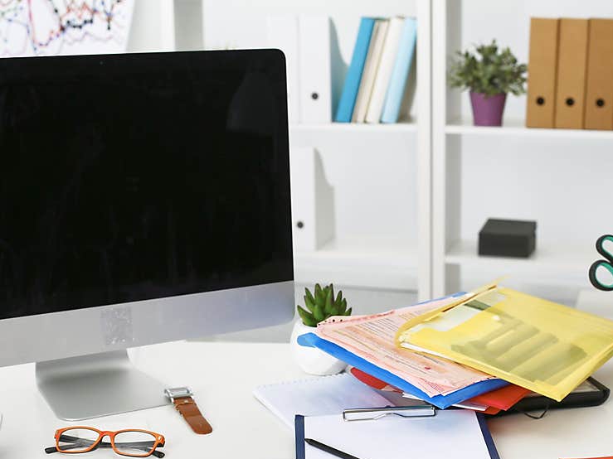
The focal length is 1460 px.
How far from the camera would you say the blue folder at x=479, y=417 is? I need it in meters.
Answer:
~1.72 m.
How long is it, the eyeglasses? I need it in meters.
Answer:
~0.14 m.
